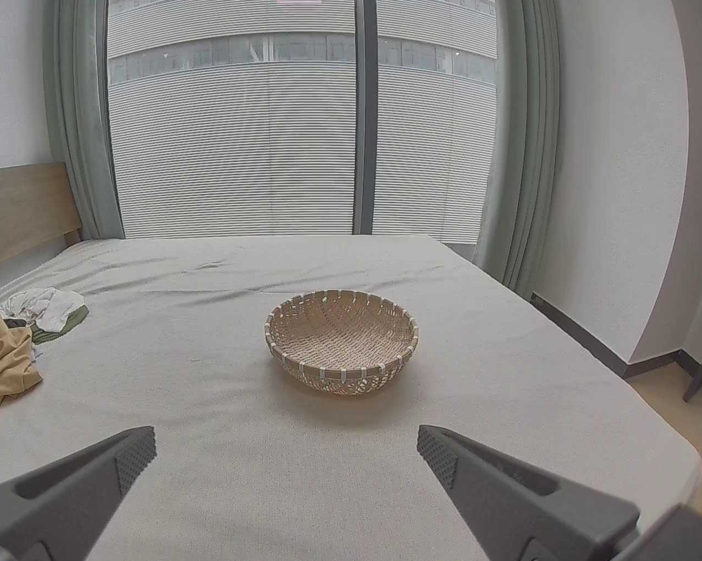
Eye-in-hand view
By my estimate, pixel (181, 271) is 86.4 cm from the camera.
Of pixel (342, 75) and pixel (209, 520), the camera is closer to pixel (209, 520).
The photo places pixel (339, 373) at a depth of 38.8 cm.
Measured from the camera, pixel (359, 206) is 146.2 cm away.
The estimated depth of pixel (447, 512) from the camera is 27.1 cm.
The real-world distance between pixel (359, 206) and pixel (447, 512) is approximately 135.3 cm.
